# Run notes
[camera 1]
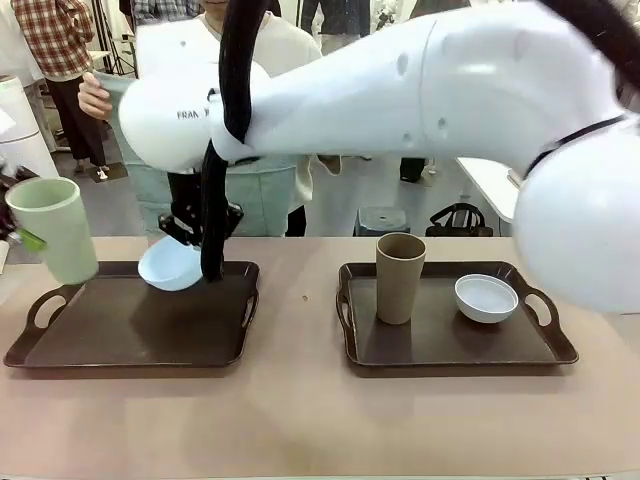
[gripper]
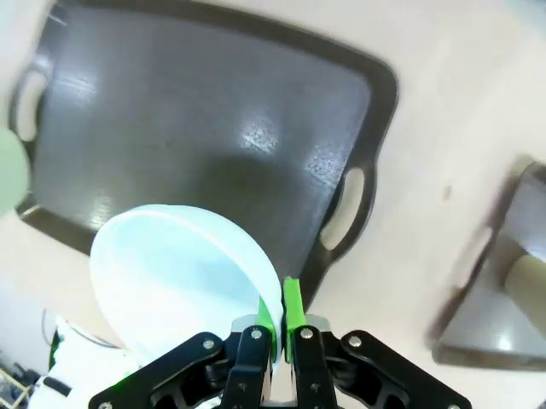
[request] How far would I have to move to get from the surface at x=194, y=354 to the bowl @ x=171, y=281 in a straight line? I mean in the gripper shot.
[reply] 2.7 inches.
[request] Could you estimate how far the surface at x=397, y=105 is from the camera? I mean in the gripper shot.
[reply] 10.7 inches.
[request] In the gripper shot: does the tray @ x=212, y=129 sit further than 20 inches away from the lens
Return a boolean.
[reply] False
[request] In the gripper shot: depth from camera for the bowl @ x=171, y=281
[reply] 6.1 inches.
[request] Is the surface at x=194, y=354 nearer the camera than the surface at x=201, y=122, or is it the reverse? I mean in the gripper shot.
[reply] The surface at x=194, y=354.
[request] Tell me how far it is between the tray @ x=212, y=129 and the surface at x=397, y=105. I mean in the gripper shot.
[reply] 7.1 inches.
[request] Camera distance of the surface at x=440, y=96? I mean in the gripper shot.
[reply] 10.5 inches.
